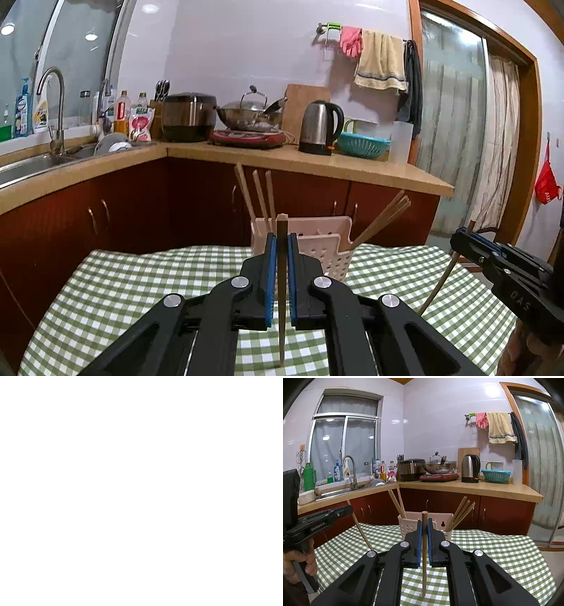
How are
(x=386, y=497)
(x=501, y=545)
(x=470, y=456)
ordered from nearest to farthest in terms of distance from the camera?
(x=501, y=545) < (x=470, y=456) < (x=386, y=497)

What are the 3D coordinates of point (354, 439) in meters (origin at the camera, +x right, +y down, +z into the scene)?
(-1.039, -0.843, 1.199)

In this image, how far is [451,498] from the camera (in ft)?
2.317

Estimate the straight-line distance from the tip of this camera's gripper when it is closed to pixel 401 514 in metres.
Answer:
0.238

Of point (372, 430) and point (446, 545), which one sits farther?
point (372, 430)

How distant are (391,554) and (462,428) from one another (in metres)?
1.351

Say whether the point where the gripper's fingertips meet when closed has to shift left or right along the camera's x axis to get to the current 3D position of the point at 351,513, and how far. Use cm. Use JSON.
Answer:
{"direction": "left", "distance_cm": 15.0}

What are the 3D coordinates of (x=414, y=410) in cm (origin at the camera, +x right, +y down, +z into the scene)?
(-16.9, -142.5, 136.4)

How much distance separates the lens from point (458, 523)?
0.960 feet

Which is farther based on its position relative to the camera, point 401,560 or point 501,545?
point 501,545

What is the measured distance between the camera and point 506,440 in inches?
26.56

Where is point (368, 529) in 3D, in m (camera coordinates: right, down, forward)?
(-0.322, 0.193, 0.538)

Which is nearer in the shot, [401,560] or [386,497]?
[401,560]

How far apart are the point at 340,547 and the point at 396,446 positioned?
1.607m

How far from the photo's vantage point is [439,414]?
3.742 ft

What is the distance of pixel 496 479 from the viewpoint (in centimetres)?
73.0

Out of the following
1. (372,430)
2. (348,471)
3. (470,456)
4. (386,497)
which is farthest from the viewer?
(372,430)

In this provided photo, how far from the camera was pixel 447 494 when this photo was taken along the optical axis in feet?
2.356

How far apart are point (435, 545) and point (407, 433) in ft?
6.154

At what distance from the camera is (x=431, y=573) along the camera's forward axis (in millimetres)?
273

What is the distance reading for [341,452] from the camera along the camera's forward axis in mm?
1016

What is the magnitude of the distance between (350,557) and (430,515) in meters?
0.377

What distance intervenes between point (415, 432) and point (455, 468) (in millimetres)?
873

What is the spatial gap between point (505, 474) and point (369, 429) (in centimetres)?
191.1

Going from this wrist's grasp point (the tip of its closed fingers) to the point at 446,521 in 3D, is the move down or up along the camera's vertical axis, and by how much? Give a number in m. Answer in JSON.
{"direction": "down", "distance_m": 0.052}

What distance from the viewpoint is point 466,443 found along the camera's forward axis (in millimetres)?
1049

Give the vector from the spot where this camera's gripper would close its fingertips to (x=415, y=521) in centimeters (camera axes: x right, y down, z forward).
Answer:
(-3.0, 4.4, 20.8)
